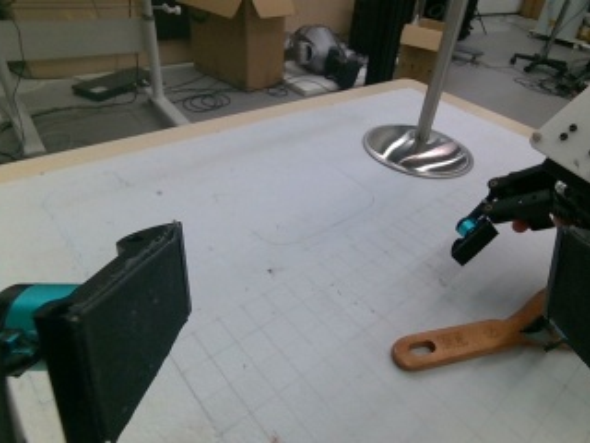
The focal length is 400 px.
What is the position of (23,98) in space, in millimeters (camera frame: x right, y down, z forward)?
(-1327, -601, 2060)

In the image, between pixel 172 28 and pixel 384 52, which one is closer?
pixel 384 52

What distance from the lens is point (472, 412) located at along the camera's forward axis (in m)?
0.245

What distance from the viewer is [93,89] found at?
2109mm

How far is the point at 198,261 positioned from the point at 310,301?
0.331 feet

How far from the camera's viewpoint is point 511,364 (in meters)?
0.273

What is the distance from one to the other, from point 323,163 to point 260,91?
2028mm

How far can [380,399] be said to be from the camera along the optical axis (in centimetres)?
24.9

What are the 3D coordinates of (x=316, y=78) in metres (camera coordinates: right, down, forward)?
(0.139, -0.909, 2.543)

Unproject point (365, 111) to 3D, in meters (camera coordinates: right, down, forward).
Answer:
(0.113, -0.173, 0.625)

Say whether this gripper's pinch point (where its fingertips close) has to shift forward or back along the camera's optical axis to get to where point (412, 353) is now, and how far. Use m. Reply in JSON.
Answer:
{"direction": "forward", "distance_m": 0.156}

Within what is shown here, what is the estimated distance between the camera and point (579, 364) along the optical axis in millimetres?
275

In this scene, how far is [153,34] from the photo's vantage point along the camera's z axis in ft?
6.096

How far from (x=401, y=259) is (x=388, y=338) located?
90 millimetres

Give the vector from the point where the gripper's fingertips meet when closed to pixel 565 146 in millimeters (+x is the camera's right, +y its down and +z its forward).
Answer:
(140, -51, 110)

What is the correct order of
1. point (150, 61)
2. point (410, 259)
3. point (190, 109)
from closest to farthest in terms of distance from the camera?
1. point (410, 259)
2. point (150, 61)
3. point (190, 109)

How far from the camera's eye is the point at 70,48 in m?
1.758

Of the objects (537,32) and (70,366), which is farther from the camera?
(537,32)

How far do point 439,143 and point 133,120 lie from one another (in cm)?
173.8

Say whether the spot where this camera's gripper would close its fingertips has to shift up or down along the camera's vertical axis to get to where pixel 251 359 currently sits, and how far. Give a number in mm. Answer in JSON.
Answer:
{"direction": "down", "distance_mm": 84}

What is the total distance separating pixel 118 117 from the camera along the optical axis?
1967 mm

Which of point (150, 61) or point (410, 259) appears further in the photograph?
point (150, 61)

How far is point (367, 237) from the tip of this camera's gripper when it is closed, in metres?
0.269

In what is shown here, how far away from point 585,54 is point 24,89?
4308 mm

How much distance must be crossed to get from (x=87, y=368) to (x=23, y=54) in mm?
2047

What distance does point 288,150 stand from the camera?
0.503 meters

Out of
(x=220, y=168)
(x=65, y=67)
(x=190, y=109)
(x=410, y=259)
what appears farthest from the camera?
(x=65, y=67)
